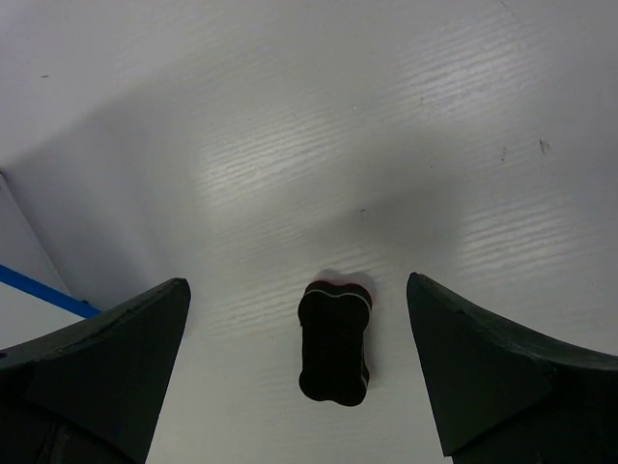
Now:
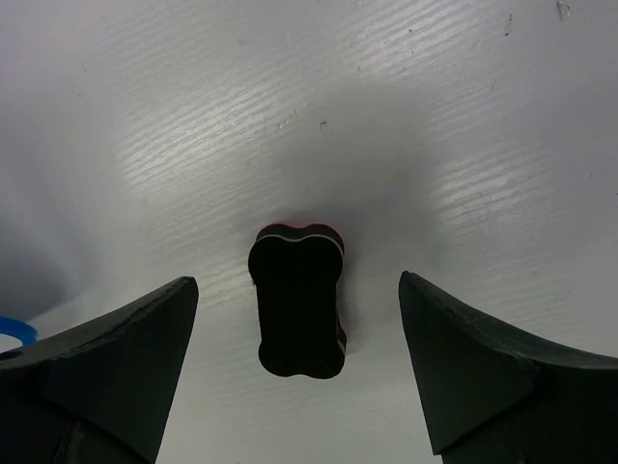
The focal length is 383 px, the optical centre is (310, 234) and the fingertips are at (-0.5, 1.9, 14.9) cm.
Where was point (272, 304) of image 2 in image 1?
[313, 343]
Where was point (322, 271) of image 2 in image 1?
[353, 321]
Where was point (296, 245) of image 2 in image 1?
[336, 300]
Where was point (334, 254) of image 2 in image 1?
[363, 310]
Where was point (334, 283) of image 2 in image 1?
[362, 331]
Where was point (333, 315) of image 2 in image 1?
[359, 356]
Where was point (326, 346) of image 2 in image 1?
[352, 380]
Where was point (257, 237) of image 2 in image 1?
[306, 289]
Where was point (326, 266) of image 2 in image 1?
[357, 318]
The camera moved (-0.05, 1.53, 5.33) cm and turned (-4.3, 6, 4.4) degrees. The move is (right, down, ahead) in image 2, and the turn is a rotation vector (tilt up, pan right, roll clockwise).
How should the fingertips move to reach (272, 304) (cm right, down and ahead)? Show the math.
Match in image 1: (313, 343)
Lens distortion: small
Without the rotation = (313, 343) rotated by (4.3, -6, -4.4) degrees = (280, 314)
Parallax in y = 314 - 304 = 10 px
Pixels from centre = 314 - 234 = 80 px
Depth = (focal length × move down - pixels from centre × move ahead) / parallax = (383 × 1.53 - 80 × 5.33) / 10 = (585.99 - 426.4) / 10 = 159.59 / 10 = 16.0 cm
Right of the camera = (x - centre x) × depth / focal length = (272 - 310) × 16.0 / 383 = -1.6 cm
Down from the camera = (y - centre y) × depth / focal length = (304 - 234) × 16.0 / 383 = 2.9 cm
From the fingertips = (right, down, depth) - fingertips = (-1.6, 2.9, 16.0) - (-0.5, 1.9, 14.9) = (-1.1, 1.0, 1.1) cm
Between the fingers? maybe
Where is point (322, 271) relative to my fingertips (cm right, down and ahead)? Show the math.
Match in image 1: (353, 321)
Lens distortion: small
Without the rotation = (353, 321) rotated by (4.3, -6, -4.4) degrees = (318, 289)
Parallax in y = 289 - 271 = 18 px
Pixels from centre = 289 - 234 = 55 px
Depth = (focal length × move down - pixels from centre × move ahead) / parallax = (383 × 1.53 - 55 × 5.33) / 18 = (585.99 - 293.15) / 18 = 292.84 / 18 = 16.3 cm
Right of the camera = (x - centre x) × depth / focal length = (322 - 310) × 16.3 / 383 = 0.5 cm
Down from the camera = (y - centre y) × depth / focal length = (271 - 234) × 16.3 / 383 = 1.6 cm
From the fingertips = (right, down, depth) - fingertips = (0.5, 1.6, 16.3) - (-0.5, 1.9, 14.9) = (1.0, -0.3, 1.4) cm
Between the fingers? maybe
